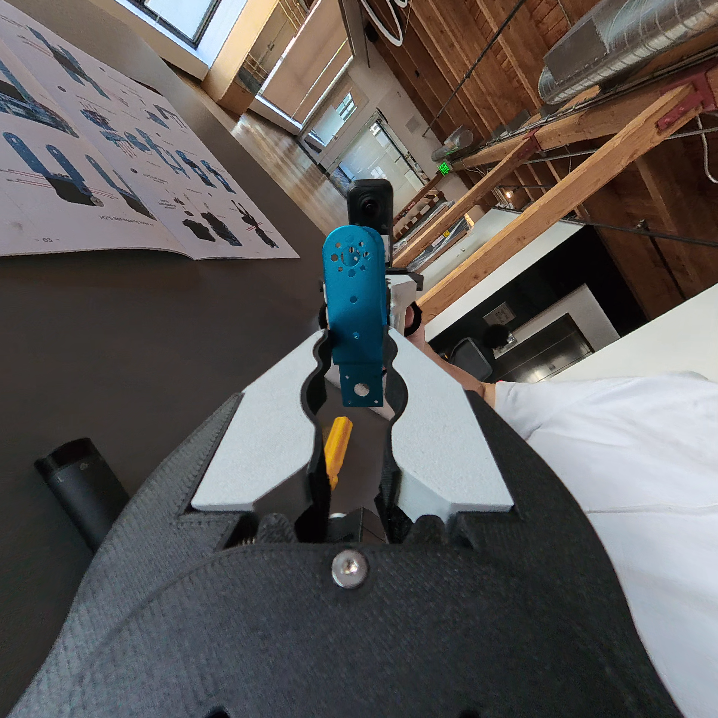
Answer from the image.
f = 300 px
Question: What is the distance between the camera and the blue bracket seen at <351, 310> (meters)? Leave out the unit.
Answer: 0.136

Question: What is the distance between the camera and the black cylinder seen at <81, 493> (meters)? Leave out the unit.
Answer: 0.106

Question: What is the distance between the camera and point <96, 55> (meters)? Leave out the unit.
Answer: 0.347

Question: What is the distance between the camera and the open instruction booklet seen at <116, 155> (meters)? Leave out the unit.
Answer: 0.257

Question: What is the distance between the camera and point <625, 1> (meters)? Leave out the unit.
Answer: 1.841

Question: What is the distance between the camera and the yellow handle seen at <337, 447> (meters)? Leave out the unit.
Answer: 0.224

